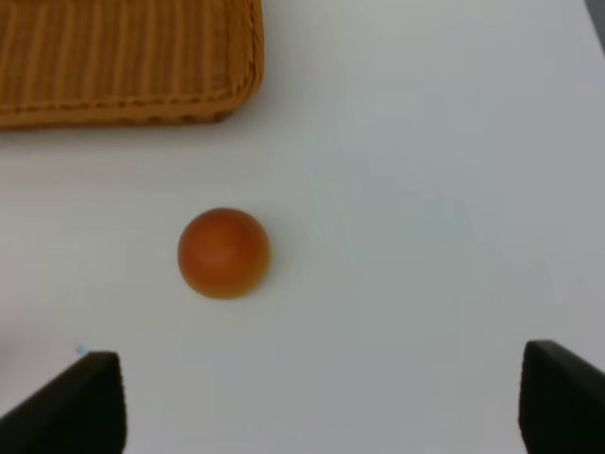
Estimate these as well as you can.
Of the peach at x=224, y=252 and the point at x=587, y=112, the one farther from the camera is the point at x=587, y=112.
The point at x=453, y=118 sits 0.47 m from the camera.
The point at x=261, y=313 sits 0.41 m from the camera.
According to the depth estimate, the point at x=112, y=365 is 0.12 m from the camera.
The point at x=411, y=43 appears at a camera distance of 0.50 m.
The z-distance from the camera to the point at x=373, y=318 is 0.41 m.
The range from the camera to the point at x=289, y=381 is 0.39 m.
